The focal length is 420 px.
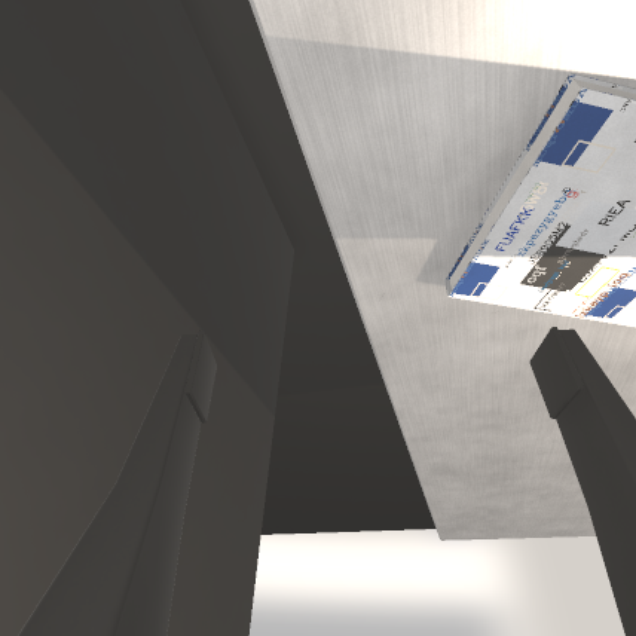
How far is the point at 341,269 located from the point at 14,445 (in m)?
1.148

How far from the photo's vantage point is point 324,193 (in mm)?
204

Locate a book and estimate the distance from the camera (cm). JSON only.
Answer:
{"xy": [617, 216], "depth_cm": 19.0}

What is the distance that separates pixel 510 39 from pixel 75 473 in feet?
1.755

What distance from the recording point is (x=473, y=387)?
34.2cm

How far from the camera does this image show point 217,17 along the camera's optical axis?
88.6cm

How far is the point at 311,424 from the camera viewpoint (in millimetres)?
2439

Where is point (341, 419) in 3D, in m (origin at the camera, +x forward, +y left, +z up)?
(2.379, -0.131, -0.563)

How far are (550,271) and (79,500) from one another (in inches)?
19.97

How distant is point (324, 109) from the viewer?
0.564ft

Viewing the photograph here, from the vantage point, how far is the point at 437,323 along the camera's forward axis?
0.915 ft

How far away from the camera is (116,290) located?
571mm

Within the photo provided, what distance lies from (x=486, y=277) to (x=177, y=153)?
70.3 cm

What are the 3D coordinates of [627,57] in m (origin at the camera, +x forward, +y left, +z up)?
(0.151, -0.114, 0.096)

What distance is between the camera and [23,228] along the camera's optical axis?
449mm
